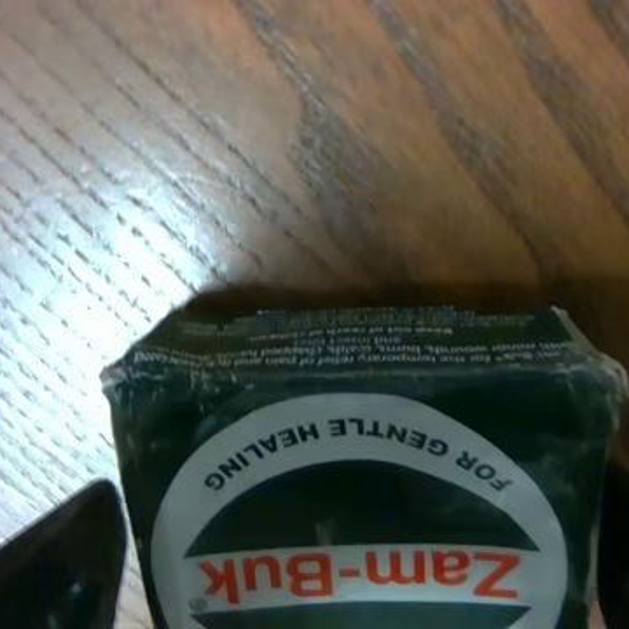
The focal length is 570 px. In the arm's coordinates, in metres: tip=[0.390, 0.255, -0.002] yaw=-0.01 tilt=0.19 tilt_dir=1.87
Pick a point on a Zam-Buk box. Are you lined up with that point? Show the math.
Zam-Buk box: at (366, 472)
Spot straight below the gripper: (332, 520)
Error right in the image ~ 0.005 m
Error up in the image ~ 0.021 m
Image right, in the arm's axes = (cos(yaw), sin(yaw)) = (cos(-0.01), sin(-0.01)) = (1.000, -0.010)
Image up, in the arm's axes = (-sin(yaw), cos(yaw)) = (0.010, 1.000)
Move = error right * image right + error up * image up = 0.005 * (1.000, -0.010) + 0.021 * (0.010, 1.000) = (0.005, 0.021) m
Goal = tip + move = (0.390, 0.255) + (0.005, 0.021) = (0.395, 0.276) m
Length of the move = sqrt(0.005**2 + 0.021**2) = 0.022 m
Lined up (within 0.02 m)? 0.022 >= 0.02, so no
